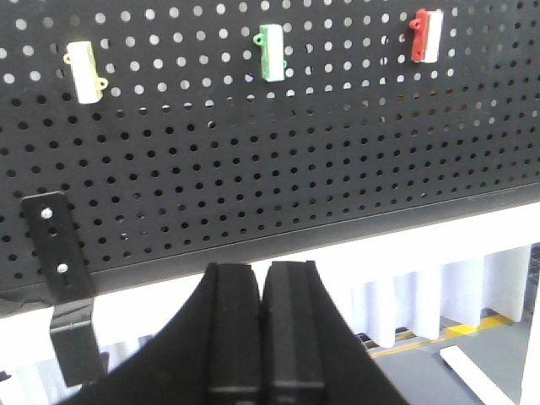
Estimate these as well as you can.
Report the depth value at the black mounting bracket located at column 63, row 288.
0.317 metres
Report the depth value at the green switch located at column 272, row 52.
0.284 metres
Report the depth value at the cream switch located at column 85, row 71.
0.264 metres
